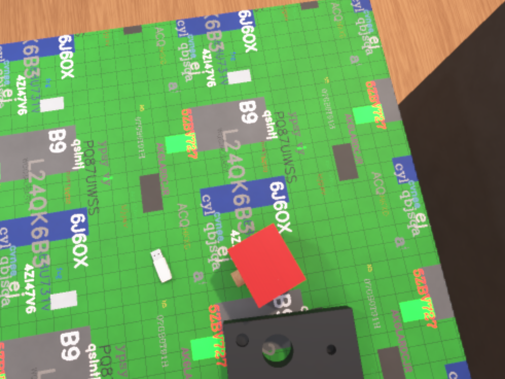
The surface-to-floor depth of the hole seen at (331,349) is 1.1 centimeters.
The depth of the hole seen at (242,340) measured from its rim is 0.8 centimeters.
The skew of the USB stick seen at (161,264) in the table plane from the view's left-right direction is 65°.
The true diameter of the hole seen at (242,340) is 1.5 centimeters.
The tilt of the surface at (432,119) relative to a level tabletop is 90°.
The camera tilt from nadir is 11°.
